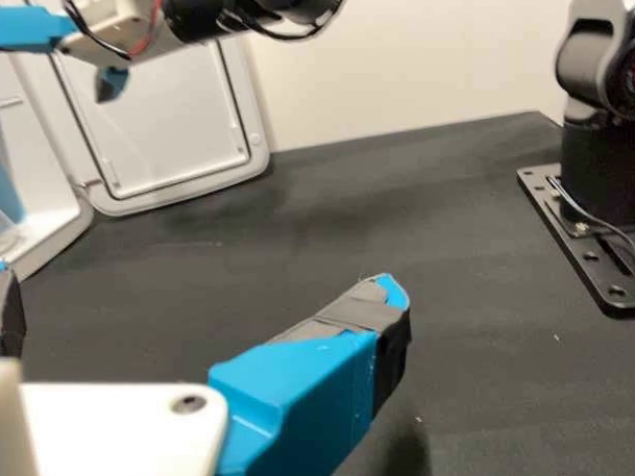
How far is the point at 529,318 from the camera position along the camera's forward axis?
0.312m

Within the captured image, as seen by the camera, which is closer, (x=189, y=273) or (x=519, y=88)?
(x=189, y=273)

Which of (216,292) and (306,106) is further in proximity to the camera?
(306,106)

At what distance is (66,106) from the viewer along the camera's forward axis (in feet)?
2.028

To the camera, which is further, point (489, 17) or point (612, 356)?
point (489, 17)

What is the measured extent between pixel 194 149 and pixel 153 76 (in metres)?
0.109

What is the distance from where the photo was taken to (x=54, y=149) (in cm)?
63.7

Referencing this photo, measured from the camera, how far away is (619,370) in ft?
0.845

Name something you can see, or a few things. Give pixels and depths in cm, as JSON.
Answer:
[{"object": "black worktop", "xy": [460, 230], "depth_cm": 44.0}, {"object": "bolted plate", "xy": [600, 250], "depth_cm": 34.2}]

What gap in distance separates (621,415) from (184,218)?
0.536 m

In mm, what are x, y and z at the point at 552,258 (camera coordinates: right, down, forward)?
(184, 16, 367)

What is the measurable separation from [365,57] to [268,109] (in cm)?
18.4

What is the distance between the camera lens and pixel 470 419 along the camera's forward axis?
0.250 m

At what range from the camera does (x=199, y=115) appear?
0.675 m

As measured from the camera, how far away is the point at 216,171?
0.702m

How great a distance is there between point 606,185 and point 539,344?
0.145 metres

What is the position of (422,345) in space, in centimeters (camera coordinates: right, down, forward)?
(7.0, 7.1, 30.9)

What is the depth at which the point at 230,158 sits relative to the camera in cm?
70.9
